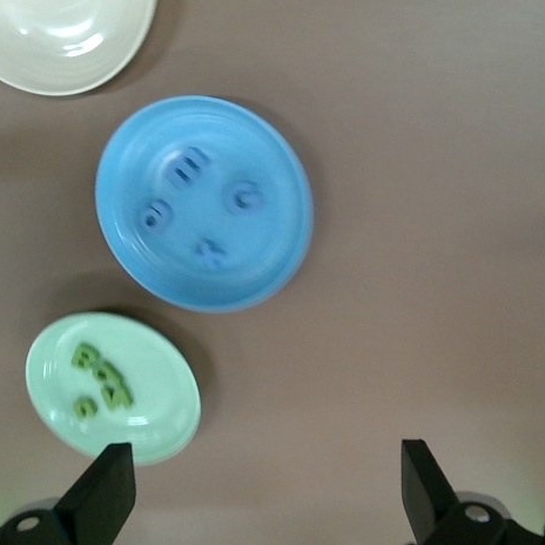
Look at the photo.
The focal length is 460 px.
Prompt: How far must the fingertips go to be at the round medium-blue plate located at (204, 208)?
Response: I'd put it at 12.1 in.

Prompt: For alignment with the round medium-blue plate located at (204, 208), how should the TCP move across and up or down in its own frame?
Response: Go 2.9 in left and 3.9 in up.

